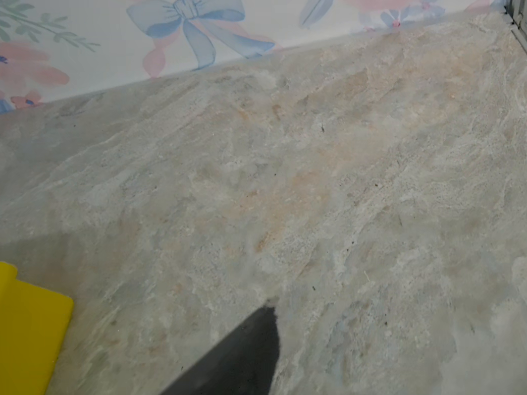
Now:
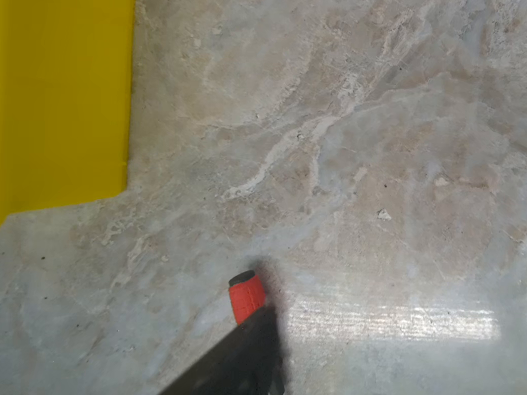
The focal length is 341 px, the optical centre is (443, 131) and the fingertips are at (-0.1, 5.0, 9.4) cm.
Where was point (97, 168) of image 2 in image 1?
out of view
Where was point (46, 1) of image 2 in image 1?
out of view
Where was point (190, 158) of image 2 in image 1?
out of view
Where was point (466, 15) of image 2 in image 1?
[330, 351]
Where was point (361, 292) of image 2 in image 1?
out of view
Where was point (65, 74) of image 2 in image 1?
out of view
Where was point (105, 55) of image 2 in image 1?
out of view
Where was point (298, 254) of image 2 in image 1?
out of view
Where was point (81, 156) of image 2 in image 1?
out of view
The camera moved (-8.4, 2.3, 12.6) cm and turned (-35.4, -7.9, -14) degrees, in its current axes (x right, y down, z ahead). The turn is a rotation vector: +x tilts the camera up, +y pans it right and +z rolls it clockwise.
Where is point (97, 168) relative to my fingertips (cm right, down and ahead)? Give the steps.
Match in image 1: out of view, so can't triangulate
Depth by eye: about 21.3 cm
Right of the camera = (x - centre x) * depth / focal length = (97 - 443) * 21.3 / 341 = -21.6 cm
Down from the camera = (y - centre y) * depth / focal length = (168 - 131) * 21.3 / 341 = 2.3 cm
Offset = (right, down, depth) - fingertips = (-21.6, 2.3, 21.3) - (-0.1, 5.0, 9.4) = (-21.5, -2.7, 11.9) cm
Would closing now pinch that exact spot? no
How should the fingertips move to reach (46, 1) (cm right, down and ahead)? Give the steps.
Match in image 1: out of view, so can't triangulate
Depth by eye: about 18.1 cm
Right of the camera: about -21.2 cm
Down from the camera: about -6.6 cm
Offset = (right, down, depth) - fingertips = (-21.2, -6.6, 18.1) - (-0.1, 5.0, 9.4) = (-21.1, -11.6, 8.7) cm
Would closing now pinch that exact spot? no
